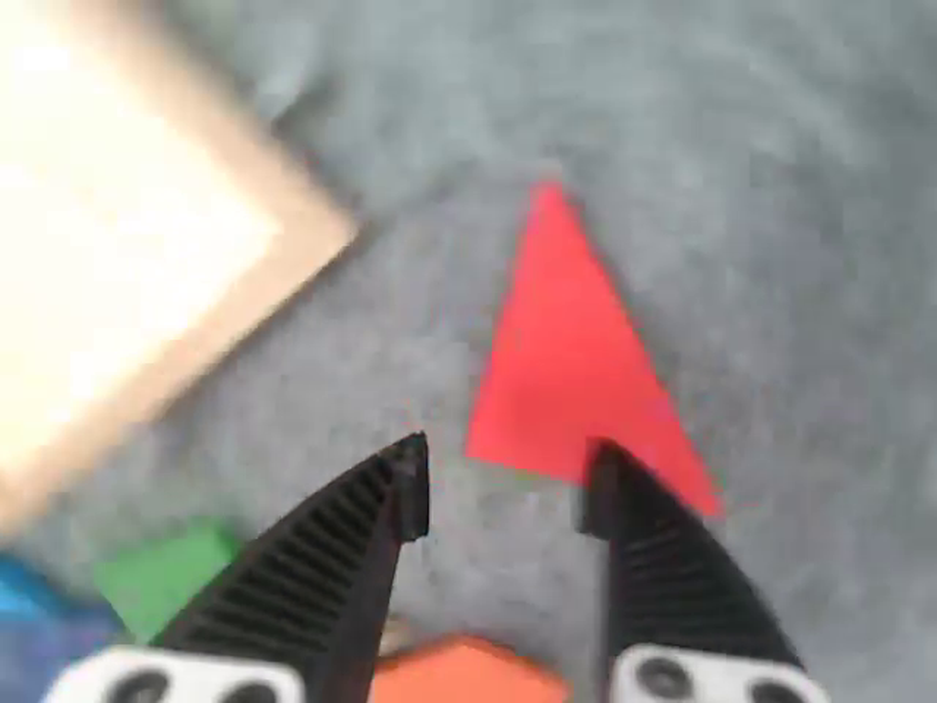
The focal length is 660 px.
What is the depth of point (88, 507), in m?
0.17
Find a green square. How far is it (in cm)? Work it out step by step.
Pixel: (148, 582)
Endpoints: (115, 610), (206, 521)
Size in pixels = sqrt((206 - 115)**2 + (610 - 521)**2) = 127 px
Physical size ~ 3.2 cm
Depth = focal length * physical size / size in pixels = 660 * 3.2 / 127 = 16.6 cm
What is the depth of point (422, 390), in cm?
16.5
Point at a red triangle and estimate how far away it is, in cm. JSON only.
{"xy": [571, 380], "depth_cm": 16.1}
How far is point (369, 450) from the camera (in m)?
0.17
